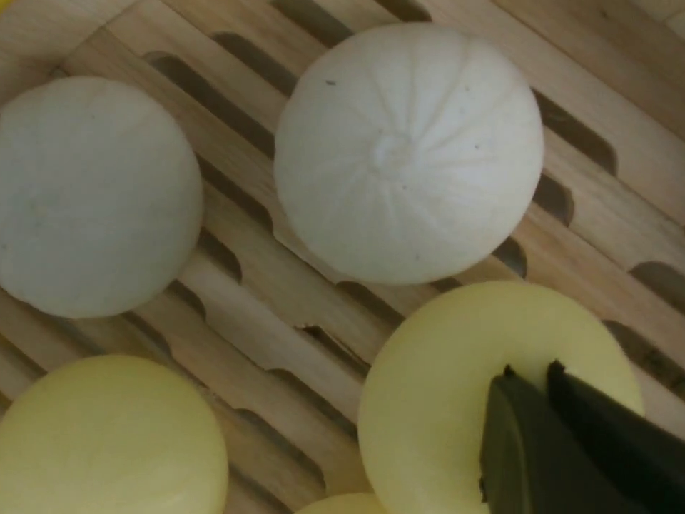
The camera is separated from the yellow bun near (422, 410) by 12.1 centimetres.
